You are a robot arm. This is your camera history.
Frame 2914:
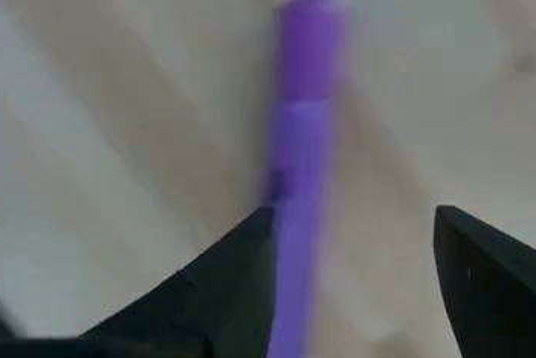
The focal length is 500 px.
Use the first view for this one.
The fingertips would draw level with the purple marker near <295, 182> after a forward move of 3.1cm.
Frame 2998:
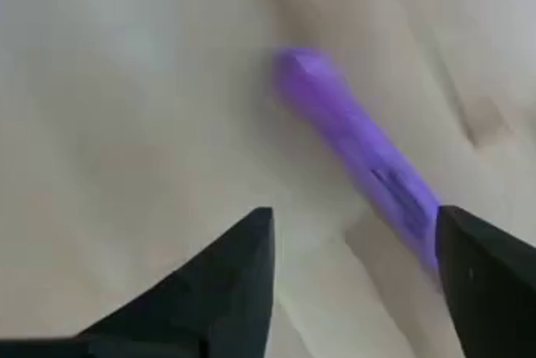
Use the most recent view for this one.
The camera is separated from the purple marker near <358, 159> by 17.7cm.
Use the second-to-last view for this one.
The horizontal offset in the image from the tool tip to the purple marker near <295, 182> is 1.7cm left.
